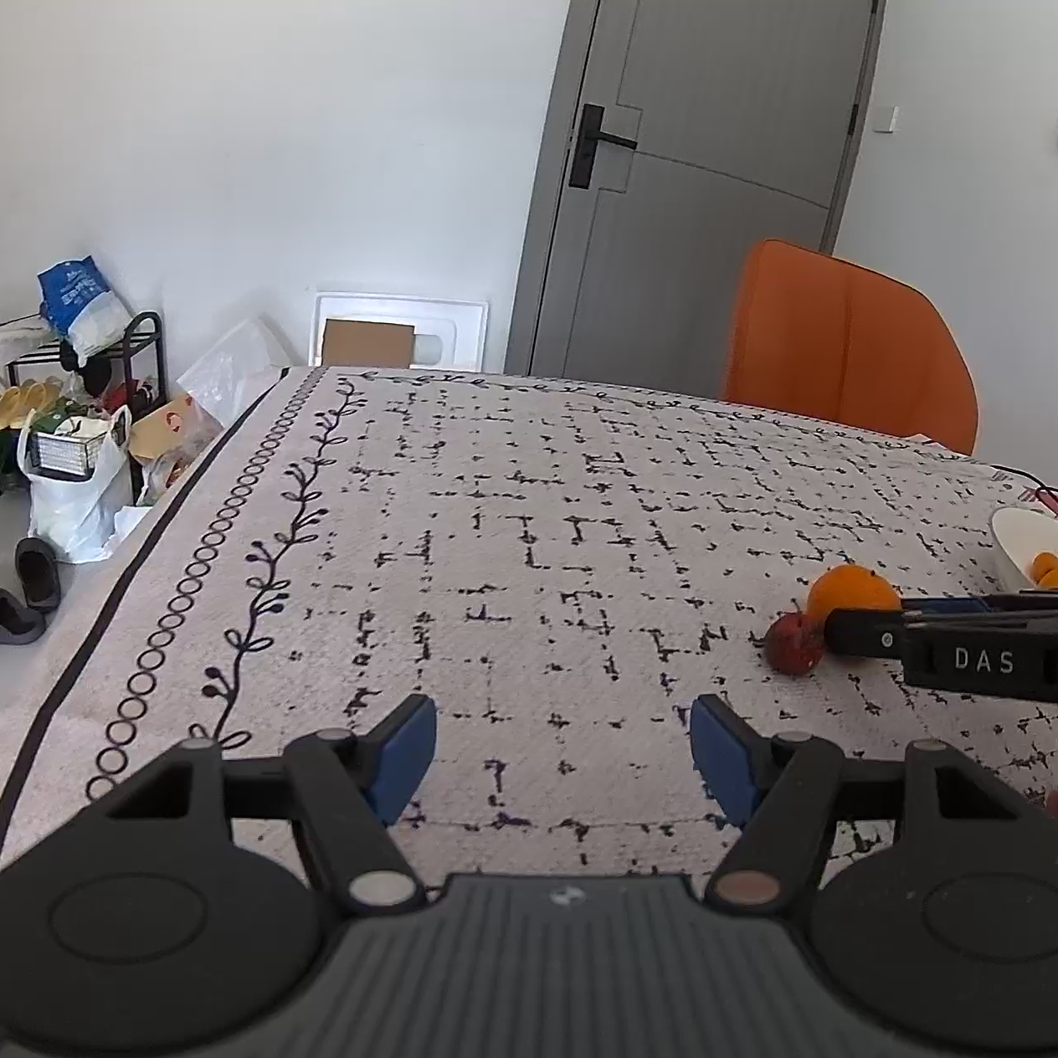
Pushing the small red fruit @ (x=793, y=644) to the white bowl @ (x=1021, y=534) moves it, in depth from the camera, farther
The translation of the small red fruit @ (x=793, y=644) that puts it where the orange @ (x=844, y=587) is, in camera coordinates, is 0.029 m right, 0.021 m up and 0.013 m forward.
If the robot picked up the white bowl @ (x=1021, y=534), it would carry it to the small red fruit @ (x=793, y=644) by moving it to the left in the frame.
